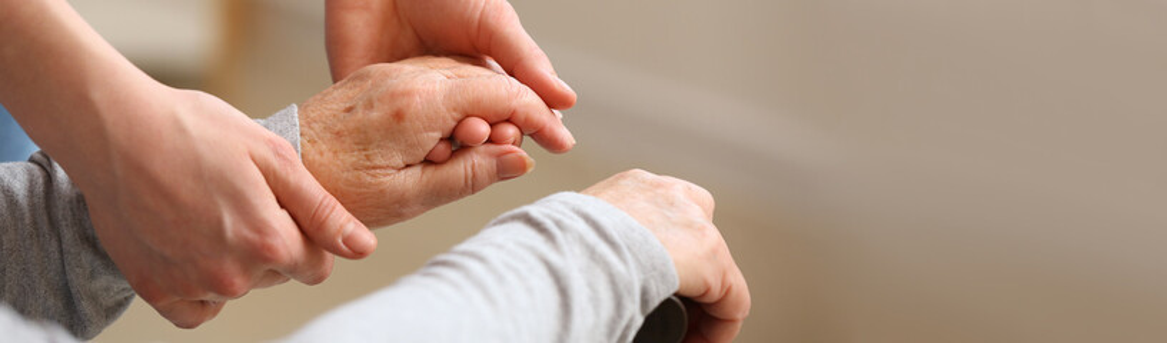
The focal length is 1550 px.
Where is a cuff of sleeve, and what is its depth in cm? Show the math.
Location: (634, 245)
Edge pixels: (574, 192), (675, 292)
Apparent size = √((675 − 574)² + (292 − 192)²) = 142 px
Actual size ≈ 8.5 cm
Depth = focal length × actual size / apparent size = 1550 × 8.5 / 142 = 92.8 cm
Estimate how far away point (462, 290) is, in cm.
86.5
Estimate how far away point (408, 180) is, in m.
1.237
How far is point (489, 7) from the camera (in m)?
1.320
